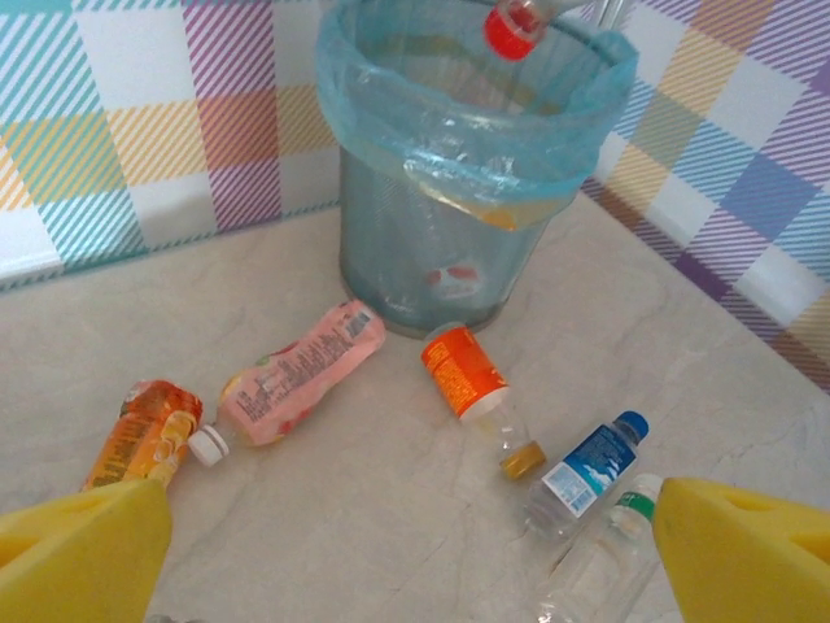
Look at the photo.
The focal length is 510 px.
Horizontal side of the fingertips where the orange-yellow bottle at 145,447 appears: left
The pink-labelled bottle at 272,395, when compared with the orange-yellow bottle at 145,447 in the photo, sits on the right.
